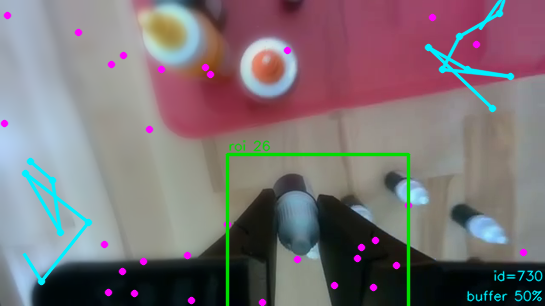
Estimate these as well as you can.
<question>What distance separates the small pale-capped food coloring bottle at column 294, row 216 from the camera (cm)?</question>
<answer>about 8 cm</answer>
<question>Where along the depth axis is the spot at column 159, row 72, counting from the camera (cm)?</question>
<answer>about 22 cm</answer>
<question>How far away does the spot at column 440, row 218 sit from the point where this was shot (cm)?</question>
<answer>about 25 cm</answer>
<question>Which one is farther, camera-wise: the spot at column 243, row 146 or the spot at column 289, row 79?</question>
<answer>the spot at column 243, row 146</answer>
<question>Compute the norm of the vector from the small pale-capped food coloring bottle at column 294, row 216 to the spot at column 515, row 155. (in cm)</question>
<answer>about 25 cm</answer>
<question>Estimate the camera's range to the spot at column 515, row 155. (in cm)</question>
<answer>about 23 cm</answer>
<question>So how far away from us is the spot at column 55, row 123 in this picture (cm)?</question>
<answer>about 23 cm</answer>
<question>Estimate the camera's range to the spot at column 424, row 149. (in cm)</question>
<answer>about 23 cm</answer>
